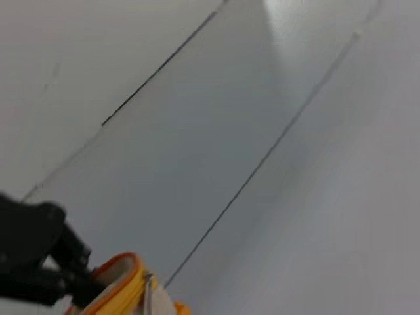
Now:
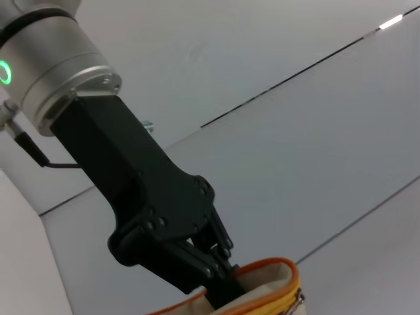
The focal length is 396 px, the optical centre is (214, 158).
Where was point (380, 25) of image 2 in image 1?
out of view
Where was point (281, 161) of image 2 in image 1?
[172, 147]
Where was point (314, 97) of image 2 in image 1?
[188, 79]
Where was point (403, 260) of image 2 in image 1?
[290, 203]
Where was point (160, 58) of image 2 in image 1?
[21, 82]
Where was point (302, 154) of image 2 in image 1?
[189, 136]
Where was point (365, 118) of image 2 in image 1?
[235, 87]
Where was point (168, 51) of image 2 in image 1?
[27, 74]
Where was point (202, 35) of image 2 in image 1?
[57, 48]
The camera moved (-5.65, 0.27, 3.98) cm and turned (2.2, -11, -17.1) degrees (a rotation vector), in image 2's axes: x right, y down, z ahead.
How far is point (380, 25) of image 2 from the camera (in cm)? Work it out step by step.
Match in image 1: out of view, so can't triangulate
Estimated depth ≈ 103.1 cm
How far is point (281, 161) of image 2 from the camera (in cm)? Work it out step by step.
Match in image 1: (172, 147)
Lens distortion: small
Without the rotation = (172, 147) rotated by (-2.2, 11, 17.1) degrees = (250, 161)
Parallax in x = 250 - 281 = -31 px
Pixels from centre = 250 - 214 = 36 px
Depth = (focal length × move right - pixels from centre × move ahead) / parallax = (396 × (-5.65) - 36 × 3.98) / (-31) = (-2237.4 - 143.28) / (-31) = -2380.68 / (-31) = 76.8 cm
